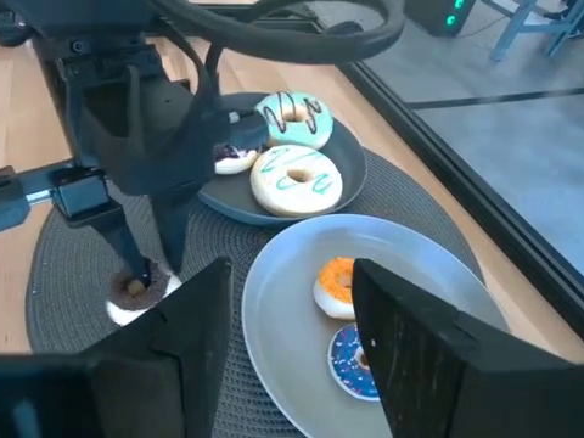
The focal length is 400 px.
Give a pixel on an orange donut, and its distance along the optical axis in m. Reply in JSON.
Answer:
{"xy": [336, 286], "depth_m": 0.282}

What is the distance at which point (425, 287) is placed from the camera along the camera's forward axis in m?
0.328

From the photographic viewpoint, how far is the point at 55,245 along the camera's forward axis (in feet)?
0.953

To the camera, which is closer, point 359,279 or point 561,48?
point 359,279

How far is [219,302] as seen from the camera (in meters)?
0.081

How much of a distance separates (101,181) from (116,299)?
8.9 centimetres

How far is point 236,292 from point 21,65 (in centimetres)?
40.6

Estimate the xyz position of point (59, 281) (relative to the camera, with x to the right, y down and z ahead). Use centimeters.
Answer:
(-16.9, 4.5, 27.1)

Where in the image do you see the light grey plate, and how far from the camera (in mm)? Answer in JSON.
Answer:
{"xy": [451, 260], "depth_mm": 332}

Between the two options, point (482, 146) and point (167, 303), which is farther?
point (482, 146)

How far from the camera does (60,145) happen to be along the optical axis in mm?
366

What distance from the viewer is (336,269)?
0.966ft

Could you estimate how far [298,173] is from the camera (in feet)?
1.195

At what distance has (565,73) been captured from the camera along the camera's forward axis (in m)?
3.084

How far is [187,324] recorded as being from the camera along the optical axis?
0.068 metres

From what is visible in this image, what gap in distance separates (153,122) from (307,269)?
0.191 metres

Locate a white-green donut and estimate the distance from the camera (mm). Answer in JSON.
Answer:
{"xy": [293, 178], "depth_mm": 365}

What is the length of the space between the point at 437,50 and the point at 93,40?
127.78 inches

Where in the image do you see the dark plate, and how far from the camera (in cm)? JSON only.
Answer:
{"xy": [348, 159], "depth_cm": 41.3}

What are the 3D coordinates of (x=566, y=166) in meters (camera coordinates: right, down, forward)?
(1.457, -0.283, 2.232)
